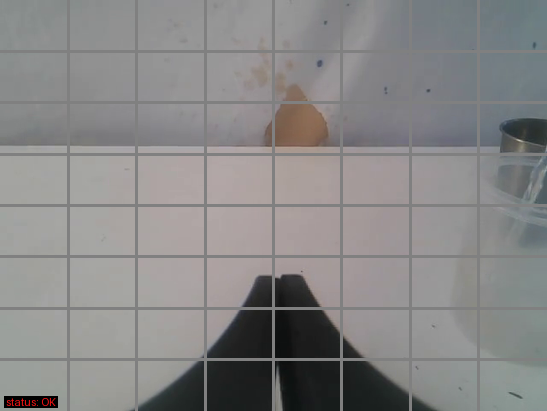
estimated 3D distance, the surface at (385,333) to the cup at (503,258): 11.0 cm.
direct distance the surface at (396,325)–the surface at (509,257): 10.8 cm.
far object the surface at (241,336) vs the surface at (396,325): The surface at (396,325).
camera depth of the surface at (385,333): 35.3 cm.
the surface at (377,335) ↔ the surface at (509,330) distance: 10.0 cm.
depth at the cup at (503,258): 31.4 cm.
